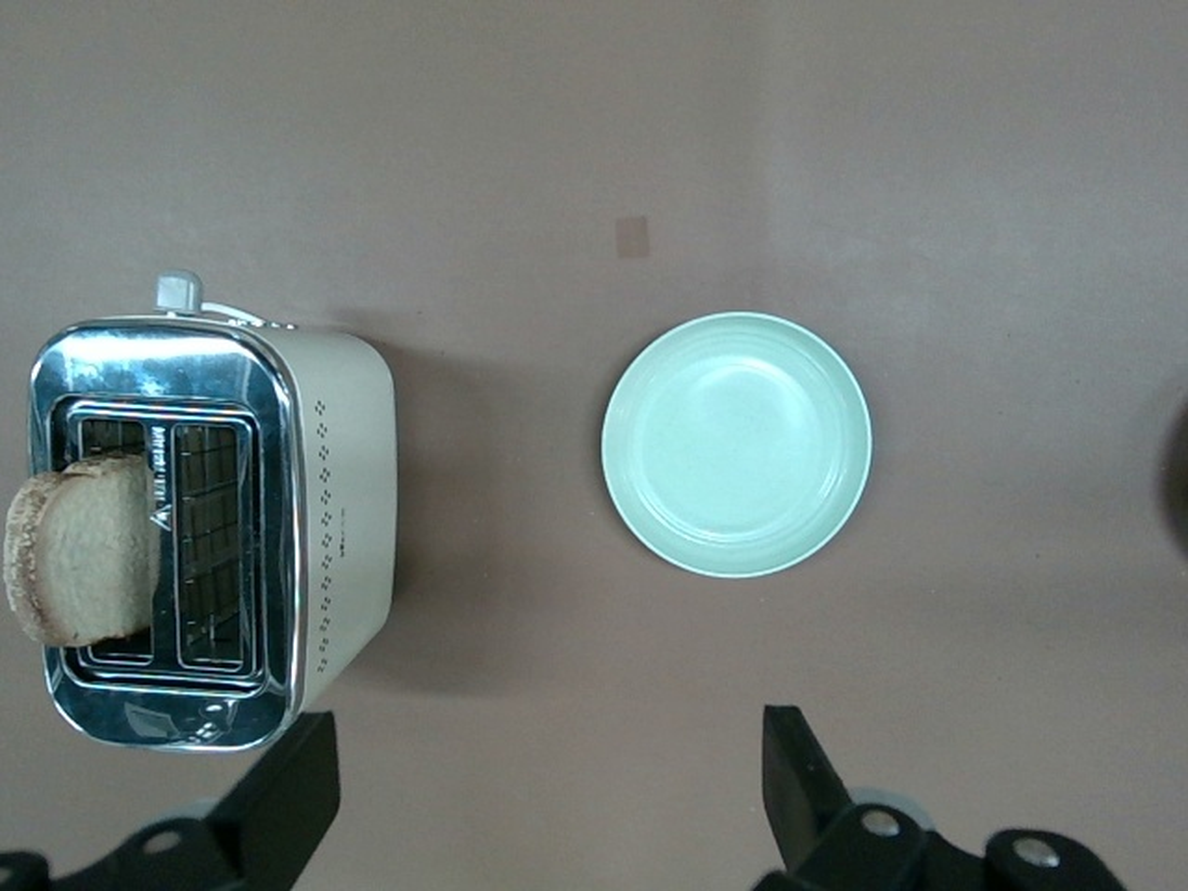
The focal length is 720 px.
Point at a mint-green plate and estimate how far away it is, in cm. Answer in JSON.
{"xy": [736, 431], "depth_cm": 54.7}
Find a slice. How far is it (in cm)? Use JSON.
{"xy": [80, 533], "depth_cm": 37.1}
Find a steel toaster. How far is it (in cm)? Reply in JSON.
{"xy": [262, 422], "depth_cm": 38.2}
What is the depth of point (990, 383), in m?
0.542
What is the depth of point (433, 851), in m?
0.614
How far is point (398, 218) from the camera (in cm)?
54.3
